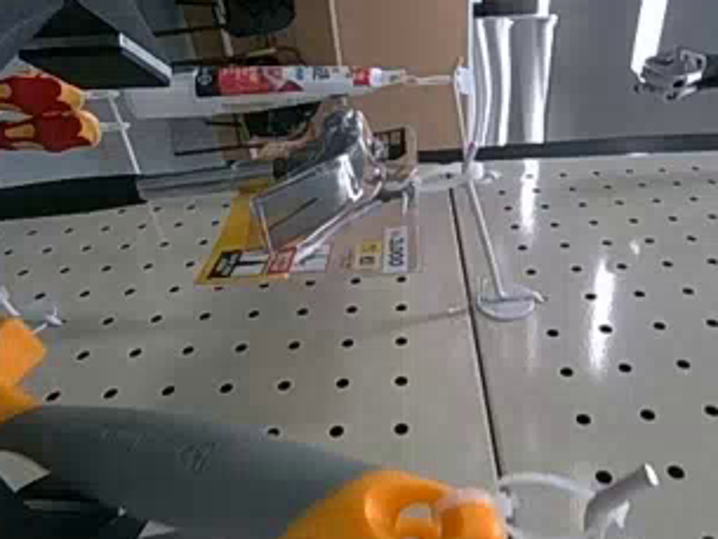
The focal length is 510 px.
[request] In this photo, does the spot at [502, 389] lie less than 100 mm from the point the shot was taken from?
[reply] No
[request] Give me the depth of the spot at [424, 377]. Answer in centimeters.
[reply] 25.3 cm
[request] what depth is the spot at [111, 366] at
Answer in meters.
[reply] 0.288 m
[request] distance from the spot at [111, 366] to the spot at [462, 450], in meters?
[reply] 0.191 m
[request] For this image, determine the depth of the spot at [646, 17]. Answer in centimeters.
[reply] 138.0 cm
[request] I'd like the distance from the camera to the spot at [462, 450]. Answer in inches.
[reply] 8.5 in
